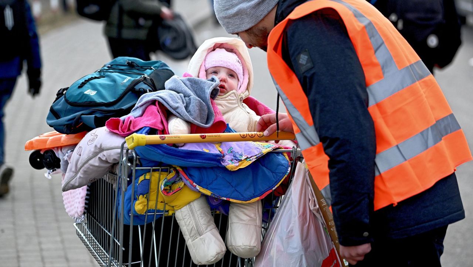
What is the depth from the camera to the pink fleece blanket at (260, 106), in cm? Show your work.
Edges: (248, 95), (273, 112)
True size parallel to the image plane ≈ 18.3 cm
Apparent size = sqrt((273 - 248)^2 + (112 - 95)^2) = 30 px
Focal length ≈ 1250 px
Depth = focal length * true size / apparent size = 1250 * 18.3 / 30 = 762.5 cm
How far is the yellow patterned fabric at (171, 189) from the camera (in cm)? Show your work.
Edges: (136, 194), (201, 194)
True size parallel to the image plane ≈ 30.2 cm
Apparent size = 201 - 136 = 65 px
Depth = focal length * true size / apparent size = 1250 * 30.2 / 65 = 580.8 cm
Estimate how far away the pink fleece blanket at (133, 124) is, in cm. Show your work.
Edges: (106, 122), (167, 117)
True size parallel to the image plane ≈ 28.5 cm
Apparent size = sqrt((167 - 106)^2 + (122 - 117)^2) = 61 px
Depth = focal length * true size / apparent size = 1250 * 28.5 / 61 = 584.0 cm
